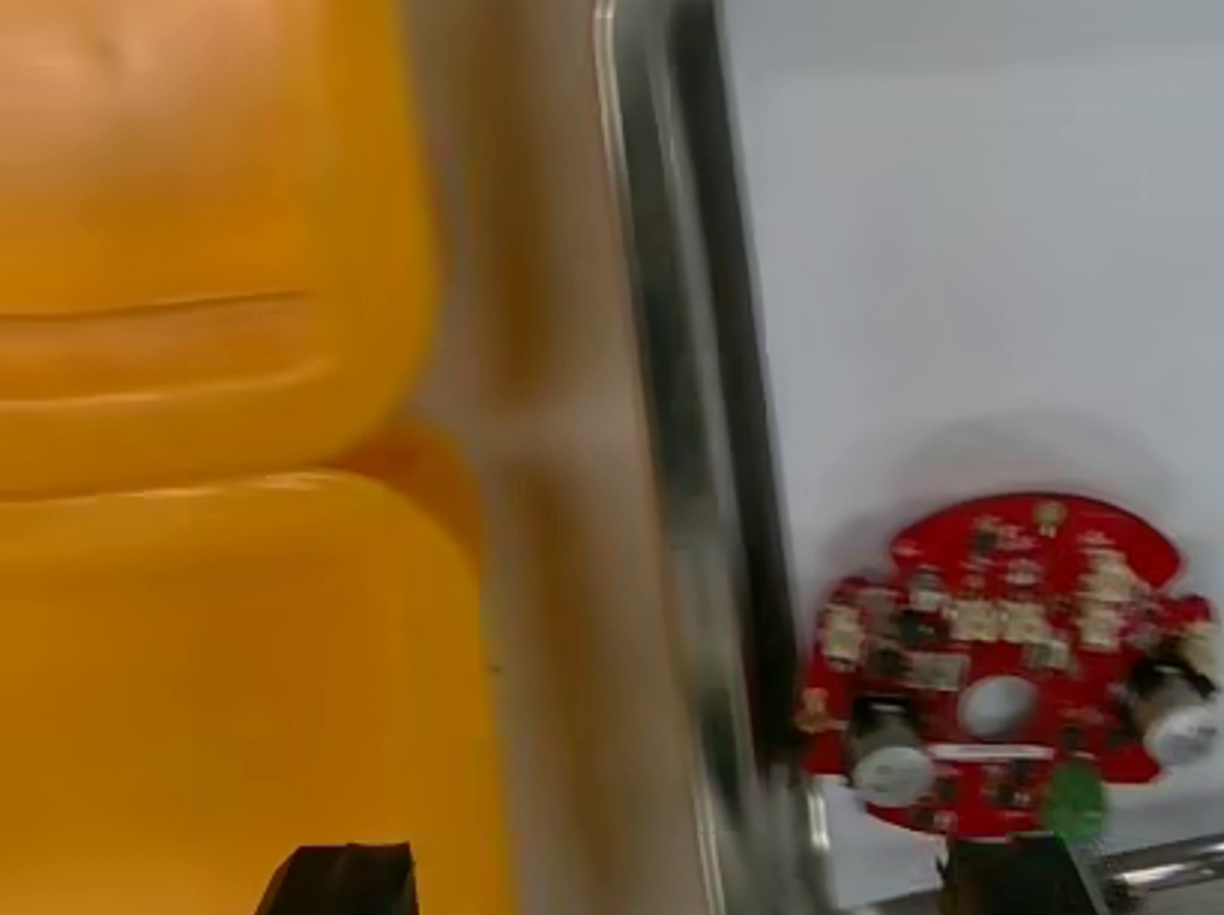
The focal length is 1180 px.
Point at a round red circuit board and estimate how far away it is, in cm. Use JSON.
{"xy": [1004, 653], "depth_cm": 25.4}
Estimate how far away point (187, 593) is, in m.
0.246
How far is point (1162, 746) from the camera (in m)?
0.247
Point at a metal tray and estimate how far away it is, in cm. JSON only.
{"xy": [674, 297], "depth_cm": 21.7}
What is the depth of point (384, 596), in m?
0.183
